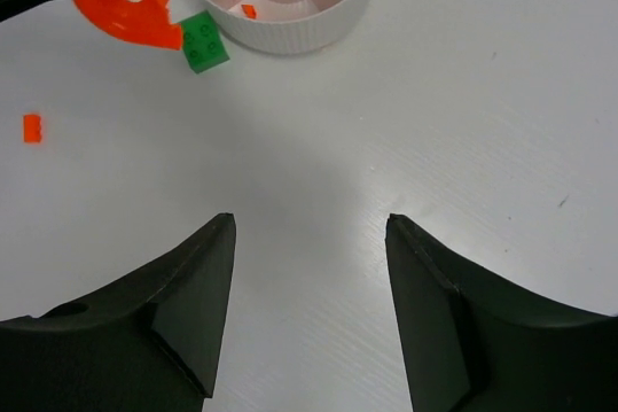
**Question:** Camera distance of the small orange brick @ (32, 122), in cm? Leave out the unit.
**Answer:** 37.9

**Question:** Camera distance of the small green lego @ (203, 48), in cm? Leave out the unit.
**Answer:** 36.8

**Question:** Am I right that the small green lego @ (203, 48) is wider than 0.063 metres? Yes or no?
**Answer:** No.

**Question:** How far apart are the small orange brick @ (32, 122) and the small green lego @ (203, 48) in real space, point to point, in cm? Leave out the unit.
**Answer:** 16.0

